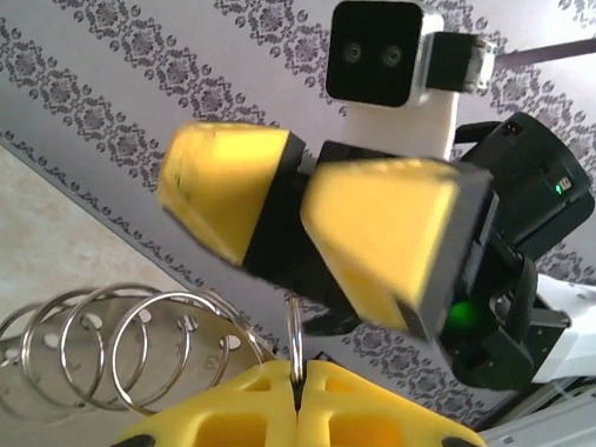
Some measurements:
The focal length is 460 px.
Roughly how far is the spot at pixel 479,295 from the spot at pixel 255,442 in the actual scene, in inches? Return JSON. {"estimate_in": 9.0}
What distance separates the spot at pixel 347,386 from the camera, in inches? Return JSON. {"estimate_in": 3.2}
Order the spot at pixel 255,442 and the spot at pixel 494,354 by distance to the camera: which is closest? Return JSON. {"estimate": "spot at pixel 255,442"}
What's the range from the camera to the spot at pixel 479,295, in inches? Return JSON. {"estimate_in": 10.7}
